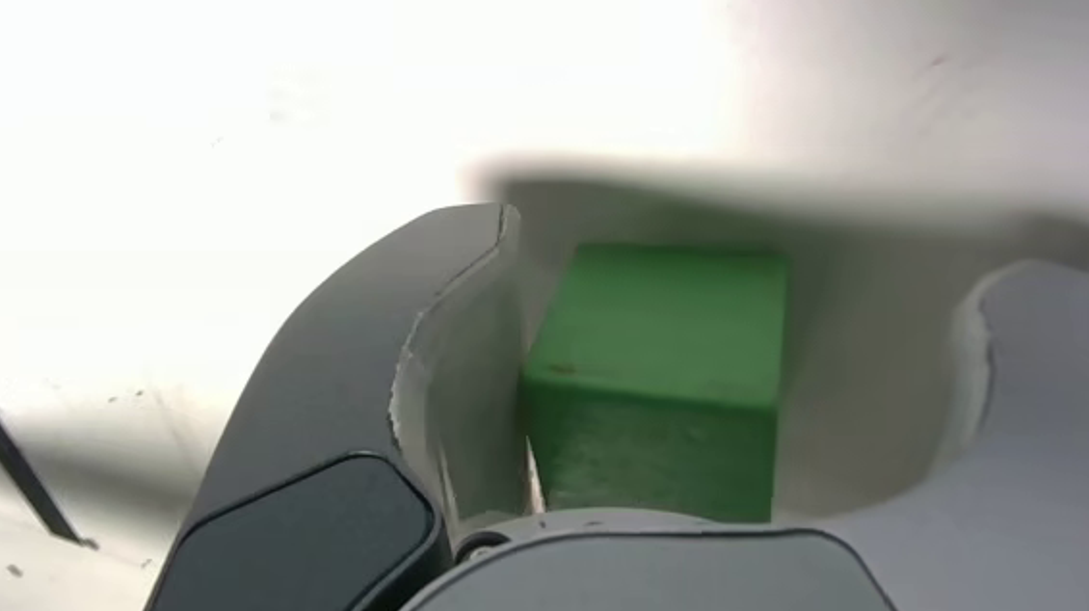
Query: Can you estimate how wide the green cube actually is?
Result: About 0.038 m
Query: What depth would a depth sensor at the camera report for the green cube?
Result: About 0.113 m
